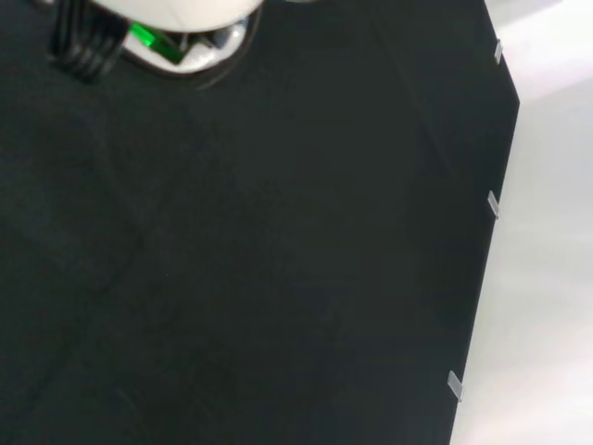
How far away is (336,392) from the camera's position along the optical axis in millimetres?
513

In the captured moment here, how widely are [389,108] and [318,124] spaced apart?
0.143 m

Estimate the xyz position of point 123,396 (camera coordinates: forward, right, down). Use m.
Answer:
(0.339, -0.104, 0.103)

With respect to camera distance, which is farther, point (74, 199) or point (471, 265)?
point (471, 265)

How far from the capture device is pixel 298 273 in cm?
47.9

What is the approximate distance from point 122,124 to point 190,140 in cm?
5.4

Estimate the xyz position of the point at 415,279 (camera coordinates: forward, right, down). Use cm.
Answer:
(65.2, 13.4, 6.5)

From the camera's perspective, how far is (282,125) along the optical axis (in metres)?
0.473

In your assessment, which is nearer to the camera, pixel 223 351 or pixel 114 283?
pixel 114 283

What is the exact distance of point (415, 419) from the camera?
2.068ft

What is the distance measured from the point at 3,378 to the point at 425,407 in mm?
488

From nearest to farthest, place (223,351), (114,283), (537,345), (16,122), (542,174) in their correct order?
(16,122) < (114,283) < (223,351) < (537,345) < (542,174)

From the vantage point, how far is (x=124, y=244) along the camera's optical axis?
345mm

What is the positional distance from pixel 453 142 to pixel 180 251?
0.497 metres

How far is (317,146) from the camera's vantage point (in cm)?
51.2

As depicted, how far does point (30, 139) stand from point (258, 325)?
0.212 meters

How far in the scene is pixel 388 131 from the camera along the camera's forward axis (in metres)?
0.621

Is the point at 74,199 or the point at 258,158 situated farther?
the point at 258,158

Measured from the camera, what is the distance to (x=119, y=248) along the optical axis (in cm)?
34.2

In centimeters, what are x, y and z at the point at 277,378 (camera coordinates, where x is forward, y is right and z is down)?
(45.0, -1.7, 12.3)

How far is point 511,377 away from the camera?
0.707m

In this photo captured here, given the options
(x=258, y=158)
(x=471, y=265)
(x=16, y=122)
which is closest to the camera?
(x=16, y=122)

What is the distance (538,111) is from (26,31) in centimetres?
86.3
